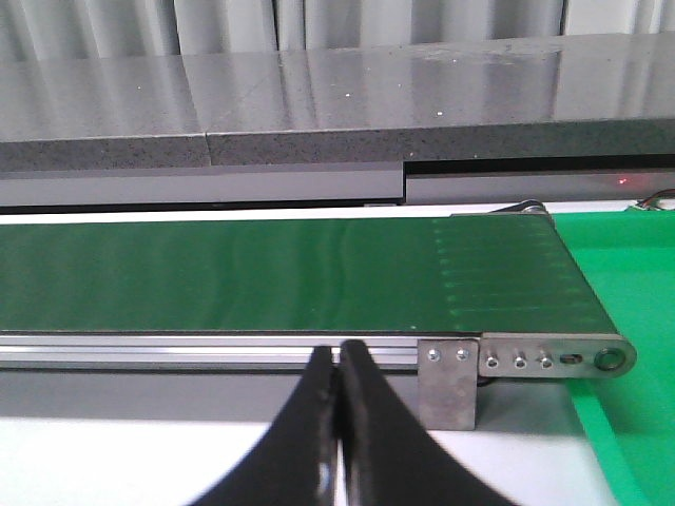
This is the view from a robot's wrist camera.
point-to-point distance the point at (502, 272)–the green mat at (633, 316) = 13 cm
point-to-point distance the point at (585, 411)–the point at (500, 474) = 6 cm
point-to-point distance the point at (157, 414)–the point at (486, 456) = 21 cm
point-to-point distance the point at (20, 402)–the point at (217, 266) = 16 cm
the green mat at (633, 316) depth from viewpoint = 39 cm
